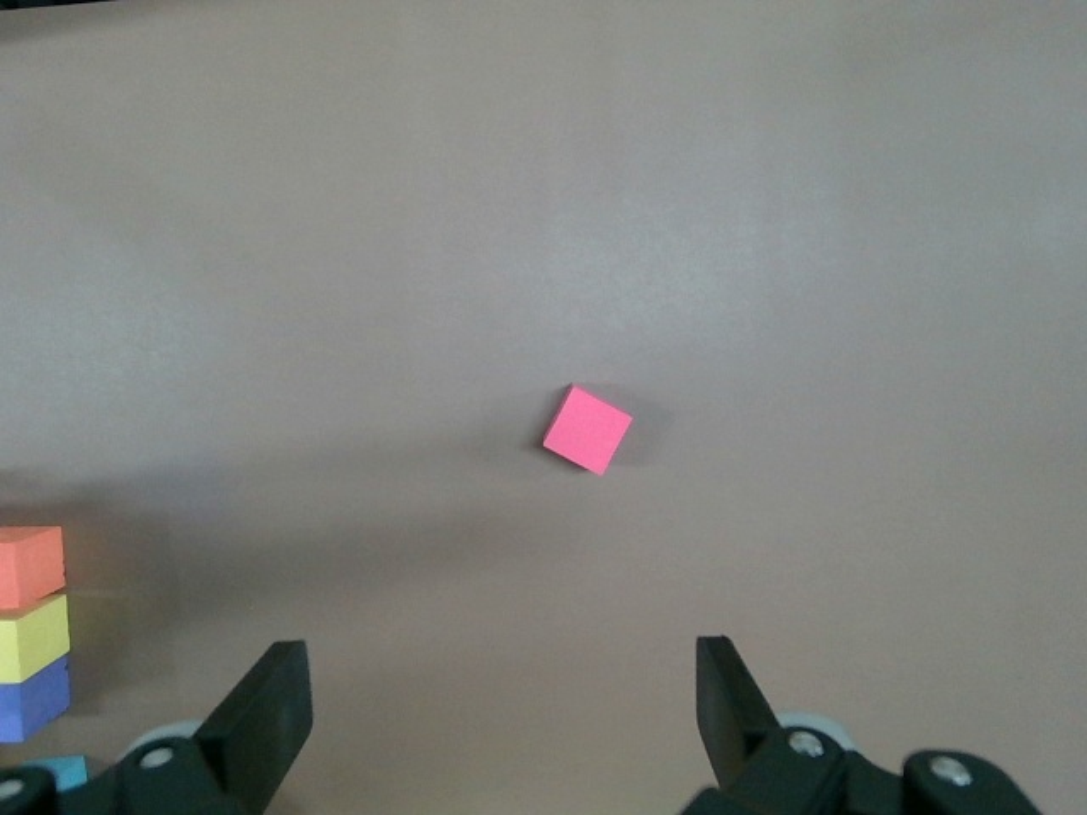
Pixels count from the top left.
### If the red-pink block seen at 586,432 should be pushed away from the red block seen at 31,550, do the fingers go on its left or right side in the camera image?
left

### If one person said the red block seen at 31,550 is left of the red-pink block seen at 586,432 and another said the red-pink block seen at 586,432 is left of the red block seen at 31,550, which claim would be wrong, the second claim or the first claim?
the second claim

